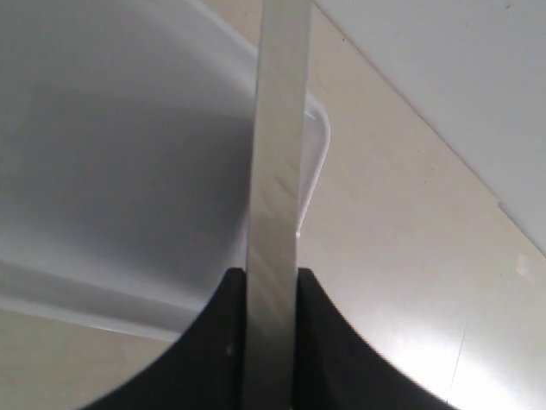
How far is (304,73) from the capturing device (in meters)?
0.089

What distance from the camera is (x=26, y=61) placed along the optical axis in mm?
206

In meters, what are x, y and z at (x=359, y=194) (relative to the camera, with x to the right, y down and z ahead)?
(0.079, -0.010, 0.390)

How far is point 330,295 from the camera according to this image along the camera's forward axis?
0.377 metres

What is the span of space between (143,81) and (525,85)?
0.293m

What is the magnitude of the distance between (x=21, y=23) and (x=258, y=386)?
206 millimetres

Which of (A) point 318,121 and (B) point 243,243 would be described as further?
(A) point 318,121

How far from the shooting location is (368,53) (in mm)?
373

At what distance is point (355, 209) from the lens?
389 millimetres

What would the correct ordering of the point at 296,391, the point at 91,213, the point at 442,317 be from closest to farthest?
1. the point at 296,391
2. the point at 91,213
3. the point at 442,317

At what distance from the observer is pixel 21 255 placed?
0.213 metres

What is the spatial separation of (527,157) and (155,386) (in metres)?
0.483

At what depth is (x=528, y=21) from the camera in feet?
0.904

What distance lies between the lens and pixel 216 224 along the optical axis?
285 millimetres

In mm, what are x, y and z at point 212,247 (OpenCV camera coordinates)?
(-40, 28, 285)

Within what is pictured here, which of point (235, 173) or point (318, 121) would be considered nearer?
point (235, 173)

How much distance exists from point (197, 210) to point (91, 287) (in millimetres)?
76

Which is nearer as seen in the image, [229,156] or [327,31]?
[229,156]

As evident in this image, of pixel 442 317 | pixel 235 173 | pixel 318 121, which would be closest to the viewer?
pixel 235 173

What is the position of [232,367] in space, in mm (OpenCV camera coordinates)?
(-8, 30, 81)

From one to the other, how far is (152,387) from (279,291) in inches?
1.28

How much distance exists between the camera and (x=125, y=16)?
23.5cm

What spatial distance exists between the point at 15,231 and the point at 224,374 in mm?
182
